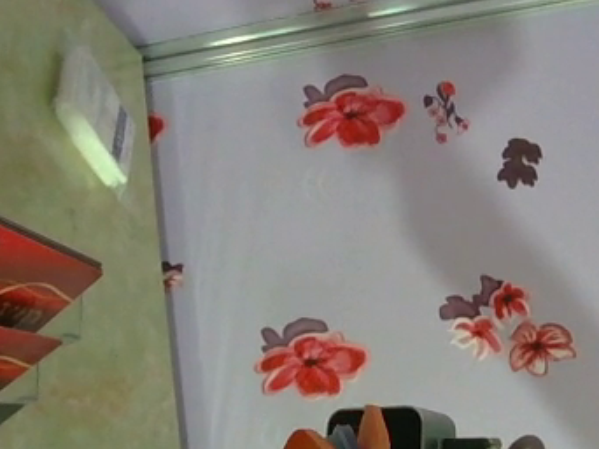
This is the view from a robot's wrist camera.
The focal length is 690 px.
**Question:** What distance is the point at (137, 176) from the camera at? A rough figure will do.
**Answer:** That's 0.70 metres.

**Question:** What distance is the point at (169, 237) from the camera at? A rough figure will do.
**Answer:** That's 0.79 metres.

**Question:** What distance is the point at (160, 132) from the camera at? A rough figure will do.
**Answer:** That's 0.82 metres.

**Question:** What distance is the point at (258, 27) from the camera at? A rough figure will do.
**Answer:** That's 0.79 metres.

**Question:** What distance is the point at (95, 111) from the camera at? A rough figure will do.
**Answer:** That's 0.57 metres.

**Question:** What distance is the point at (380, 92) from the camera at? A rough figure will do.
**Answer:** That's 0.78 metres.

